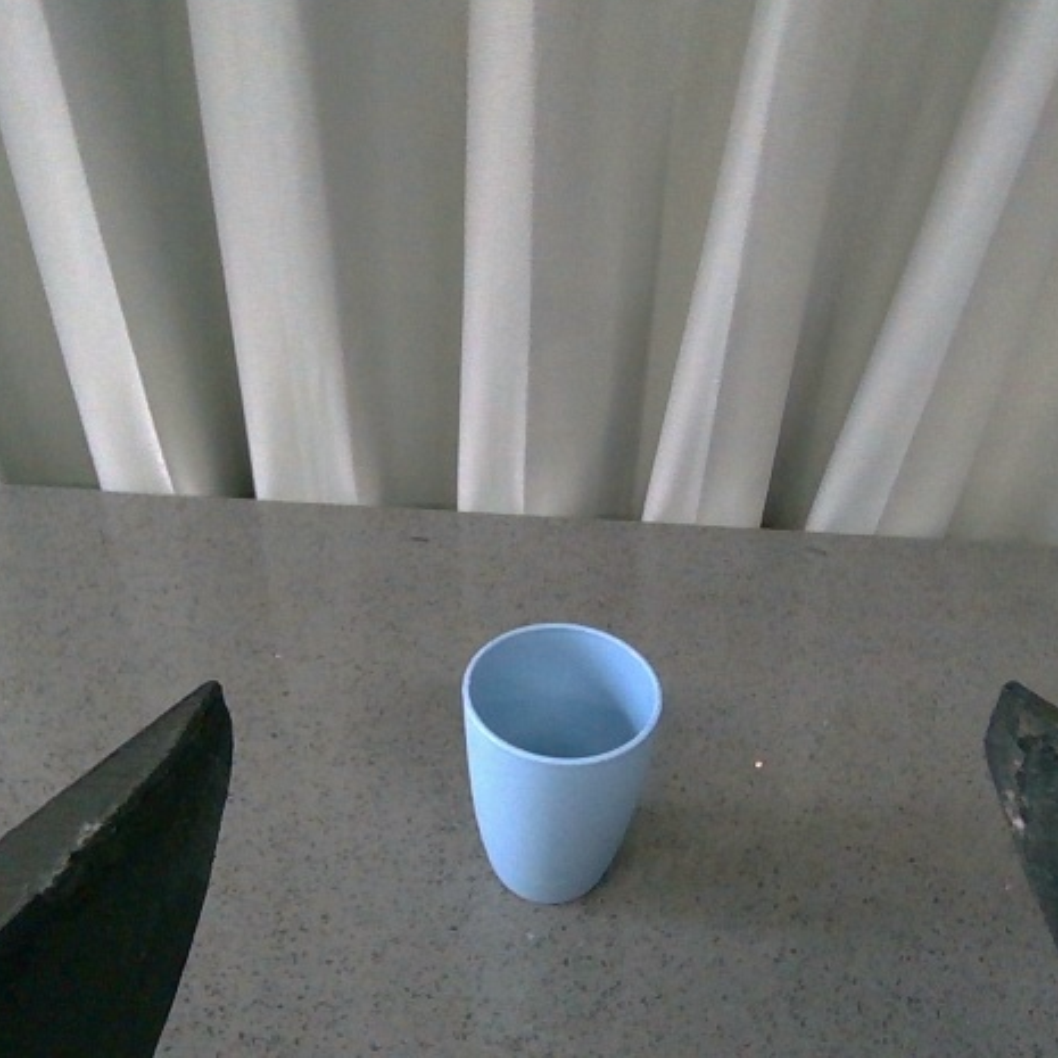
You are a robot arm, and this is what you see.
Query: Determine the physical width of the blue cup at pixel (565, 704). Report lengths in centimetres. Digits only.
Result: 6.7
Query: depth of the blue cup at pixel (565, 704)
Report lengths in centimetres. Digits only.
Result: 40.3
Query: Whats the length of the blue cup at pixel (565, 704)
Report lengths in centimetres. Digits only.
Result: 11.6
